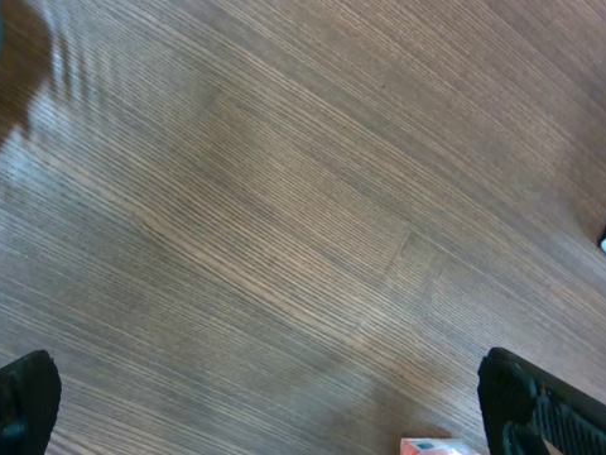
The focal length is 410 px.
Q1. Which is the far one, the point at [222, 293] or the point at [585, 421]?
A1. point at [222, 293]

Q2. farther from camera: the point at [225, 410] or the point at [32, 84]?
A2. point at [225, 410]

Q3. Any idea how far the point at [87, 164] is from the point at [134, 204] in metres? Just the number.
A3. 0.035

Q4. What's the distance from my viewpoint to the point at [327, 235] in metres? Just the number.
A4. 0.281

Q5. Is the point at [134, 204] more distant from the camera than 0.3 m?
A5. No.

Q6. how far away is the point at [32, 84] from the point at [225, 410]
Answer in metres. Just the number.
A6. 0.227

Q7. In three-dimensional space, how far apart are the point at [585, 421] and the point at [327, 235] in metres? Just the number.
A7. 0.215

